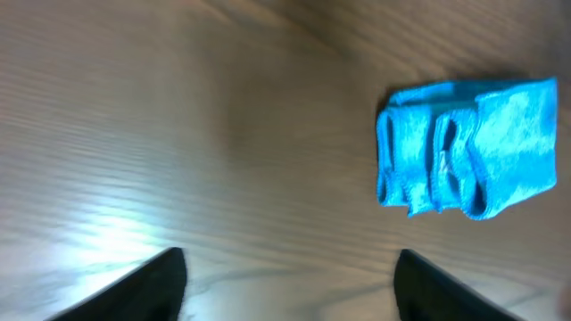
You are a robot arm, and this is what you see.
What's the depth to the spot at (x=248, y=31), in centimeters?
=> 21.4 cm
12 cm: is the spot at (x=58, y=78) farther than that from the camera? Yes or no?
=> Yes
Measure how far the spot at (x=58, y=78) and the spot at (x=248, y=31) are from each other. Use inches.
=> 5.1 in
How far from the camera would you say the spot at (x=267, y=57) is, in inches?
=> 8.7 in
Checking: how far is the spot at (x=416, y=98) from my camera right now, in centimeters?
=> 25.1 cm
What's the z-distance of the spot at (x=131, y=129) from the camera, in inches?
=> 7.8 in
